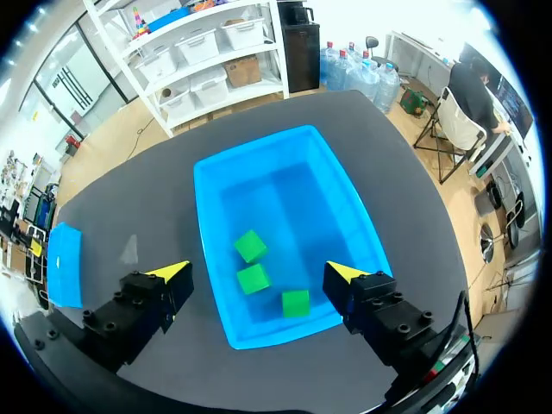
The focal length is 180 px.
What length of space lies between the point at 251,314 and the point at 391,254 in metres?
0.209

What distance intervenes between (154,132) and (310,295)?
6.859ft

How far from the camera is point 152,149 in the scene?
0.372 m

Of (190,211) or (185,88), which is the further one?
(185,88)

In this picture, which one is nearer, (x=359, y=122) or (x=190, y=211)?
(x=190, y=211)

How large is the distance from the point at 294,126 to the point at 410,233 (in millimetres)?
279

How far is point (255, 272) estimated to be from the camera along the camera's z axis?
195mm

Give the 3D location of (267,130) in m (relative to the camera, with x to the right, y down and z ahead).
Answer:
(0.005, -0.135, 0.329)

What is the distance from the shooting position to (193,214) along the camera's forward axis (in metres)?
0.280

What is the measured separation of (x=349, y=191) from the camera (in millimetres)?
179

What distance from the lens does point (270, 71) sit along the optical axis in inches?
56.21

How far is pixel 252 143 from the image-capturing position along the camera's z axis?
8.89 inches

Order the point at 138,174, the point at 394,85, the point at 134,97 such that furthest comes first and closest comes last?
the point at 134,97 → the point at 394,85 → the point at 138,174

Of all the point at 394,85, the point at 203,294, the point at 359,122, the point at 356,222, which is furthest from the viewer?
the point at 394,85

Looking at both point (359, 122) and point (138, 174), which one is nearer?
point (359, 122)

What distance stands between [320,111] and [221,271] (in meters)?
0.343

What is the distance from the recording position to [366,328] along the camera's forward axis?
5.3 centimetres

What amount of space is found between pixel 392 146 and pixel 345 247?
224 mm

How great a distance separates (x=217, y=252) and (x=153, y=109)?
5.073 ft

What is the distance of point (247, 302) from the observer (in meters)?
0.209

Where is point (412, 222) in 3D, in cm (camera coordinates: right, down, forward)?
(23.1, 3.4, 21.6)

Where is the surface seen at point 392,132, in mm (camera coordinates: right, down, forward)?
(261, -142, 289)

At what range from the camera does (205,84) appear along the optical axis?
113.3 centimetres
